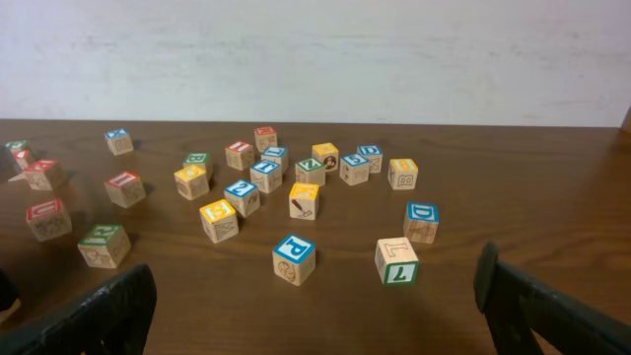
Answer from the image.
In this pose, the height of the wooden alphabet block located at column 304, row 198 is 1.3 in.
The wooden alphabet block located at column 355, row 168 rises 1.3 in from the table.
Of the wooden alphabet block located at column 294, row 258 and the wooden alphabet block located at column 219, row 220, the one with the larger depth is the wooden alphabet block located at column 219, row 220.
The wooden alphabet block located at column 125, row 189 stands 1.3 in high.
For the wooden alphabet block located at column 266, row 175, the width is 1.5 in.
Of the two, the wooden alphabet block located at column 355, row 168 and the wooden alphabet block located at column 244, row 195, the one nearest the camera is the wooden alphabet block located at column 244, row 195.
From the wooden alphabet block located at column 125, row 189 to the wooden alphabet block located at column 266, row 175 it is 6.7 in.
